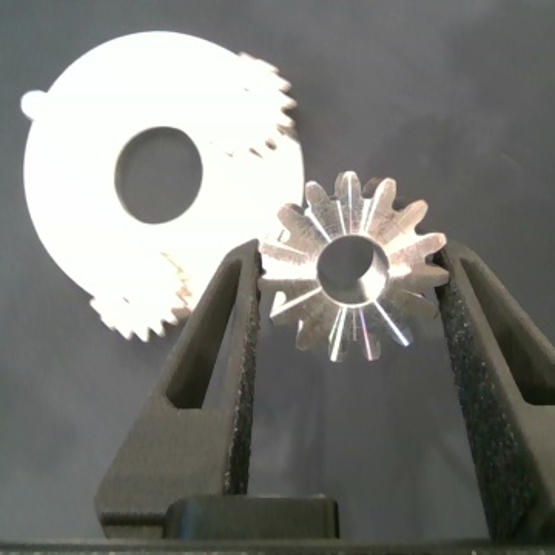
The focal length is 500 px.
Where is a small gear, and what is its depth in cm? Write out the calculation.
Location: (352, 309)
Edge pixels: (264, 265), (435, 265)
Span in the image = 435 - 264 = 171 px
Physical span ≈ 3.7 cm
Distance from the camera = focal length · physical span / span in the image = 500 · 3.7 / 171 = 10.8 cm
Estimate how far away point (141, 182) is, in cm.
25.4
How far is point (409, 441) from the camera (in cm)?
25.1
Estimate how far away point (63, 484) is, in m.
0.269
